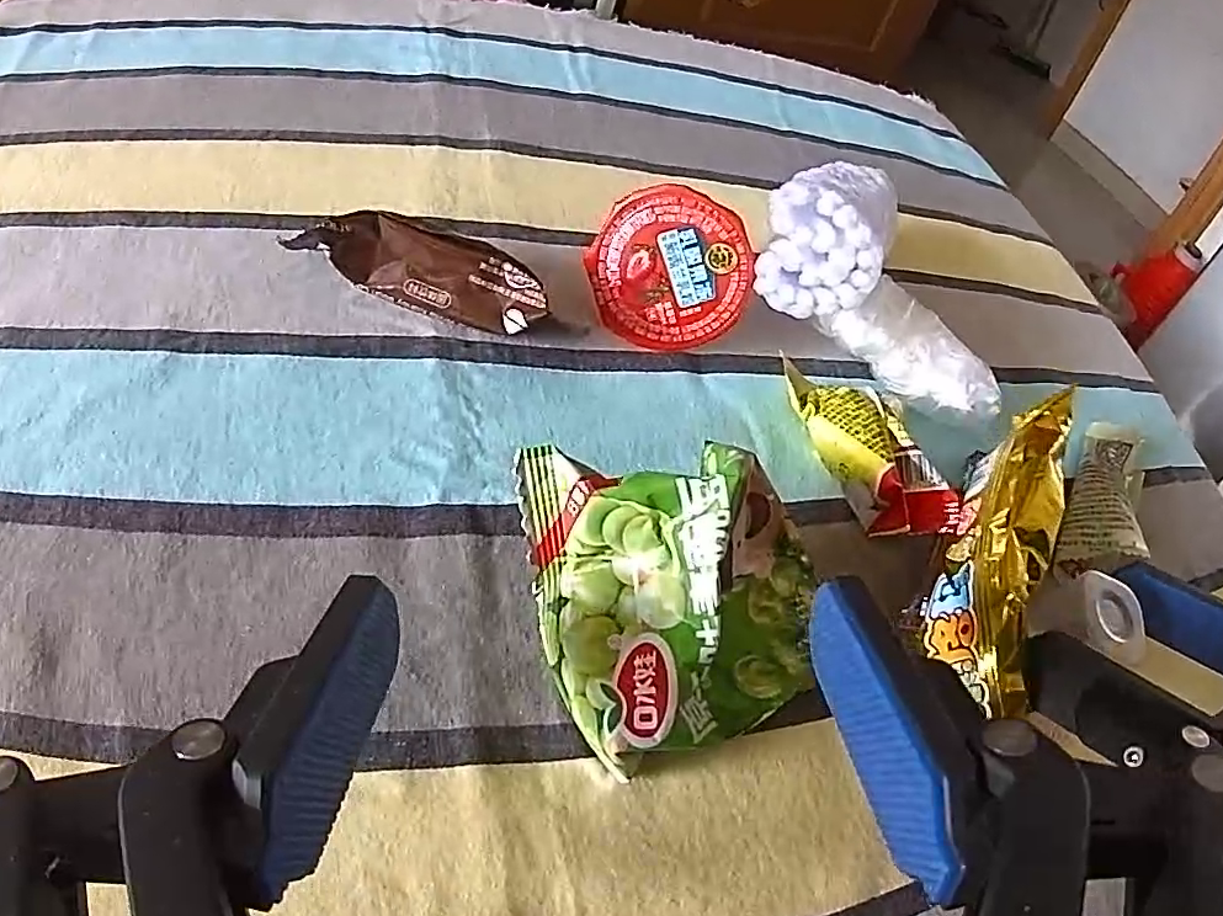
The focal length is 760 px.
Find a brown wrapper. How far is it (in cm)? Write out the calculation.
Pixel: (435, 278)
Edges: (417, 312), (442, 231)
Apparent size = √((442 − 417)² + (312 − 231)²) = 85 px
Actual size ≈ 2.2 cm
Distance from the camera = focal length × actual size / apparent size = 760 × 2.2 / 85 = 19.7 cm
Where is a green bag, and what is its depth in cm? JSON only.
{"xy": [681, 611], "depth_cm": 13.0}
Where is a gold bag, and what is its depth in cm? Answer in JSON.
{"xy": [1001, 549], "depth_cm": 14.7}
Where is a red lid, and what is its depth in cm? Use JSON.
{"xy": [671, 266], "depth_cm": 20.5}
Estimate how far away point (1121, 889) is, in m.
0.132
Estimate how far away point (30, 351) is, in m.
0.153
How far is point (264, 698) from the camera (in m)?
0.081
